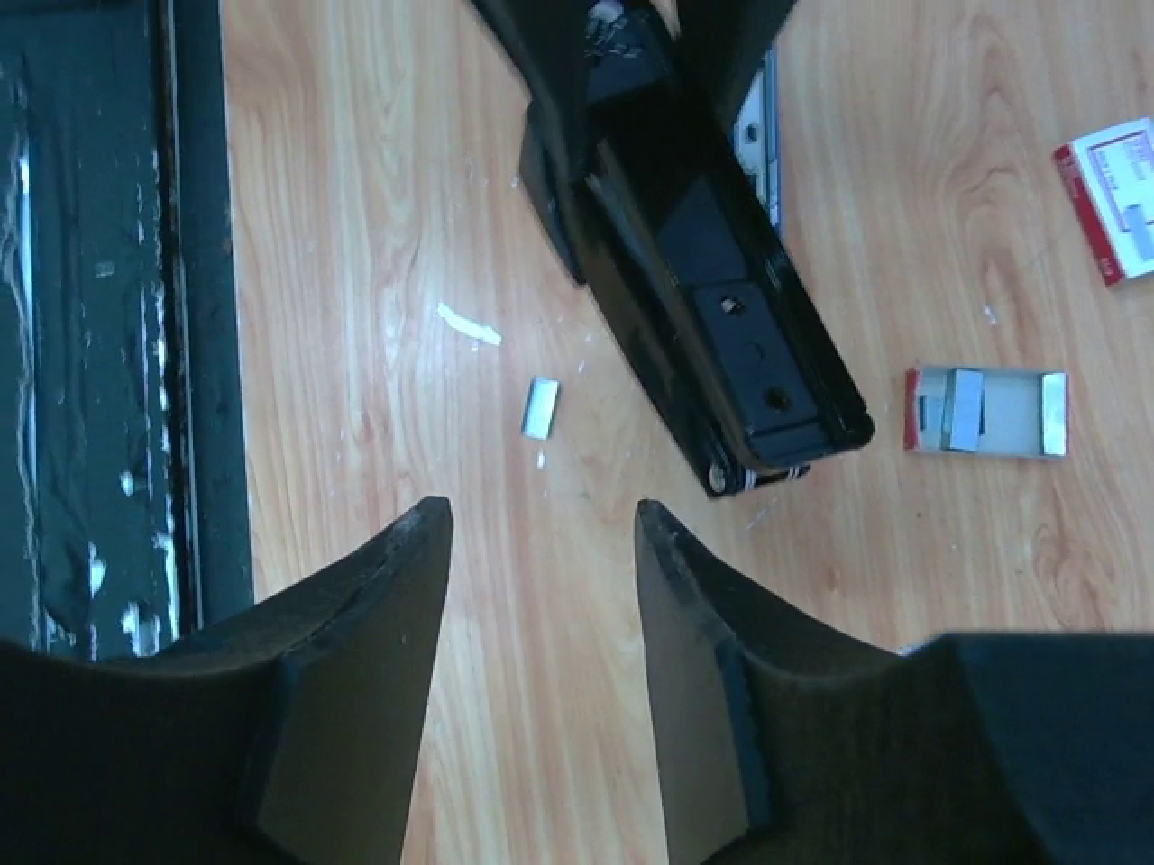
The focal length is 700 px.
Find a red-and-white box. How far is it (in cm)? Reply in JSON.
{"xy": [1108, 166], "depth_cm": 31.7}
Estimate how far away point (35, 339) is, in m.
0.334
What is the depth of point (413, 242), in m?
0.336
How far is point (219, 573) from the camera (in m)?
0.333
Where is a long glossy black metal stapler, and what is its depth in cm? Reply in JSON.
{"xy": [655, 220], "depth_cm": 16.5}
